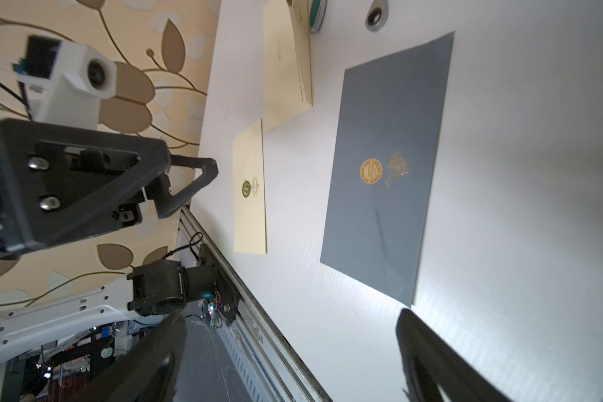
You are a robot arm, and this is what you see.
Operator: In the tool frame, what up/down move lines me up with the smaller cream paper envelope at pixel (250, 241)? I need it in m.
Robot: 0.168 meters down
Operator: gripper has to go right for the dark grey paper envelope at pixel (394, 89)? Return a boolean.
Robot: True
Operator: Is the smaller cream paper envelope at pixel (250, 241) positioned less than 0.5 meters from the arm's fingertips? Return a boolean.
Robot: True
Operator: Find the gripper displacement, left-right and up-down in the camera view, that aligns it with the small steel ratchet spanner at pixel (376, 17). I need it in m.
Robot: 0.092 meters to the right, 0.138 meters up
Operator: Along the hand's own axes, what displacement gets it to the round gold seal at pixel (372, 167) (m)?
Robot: 0.086 meters to the right, 0.005 meters up, 0.164 meters forward
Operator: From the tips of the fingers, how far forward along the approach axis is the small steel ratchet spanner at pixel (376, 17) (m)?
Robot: 0.234 meters
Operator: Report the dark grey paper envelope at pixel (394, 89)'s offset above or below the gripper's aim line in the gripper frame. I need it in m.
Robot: 0.074 meters up
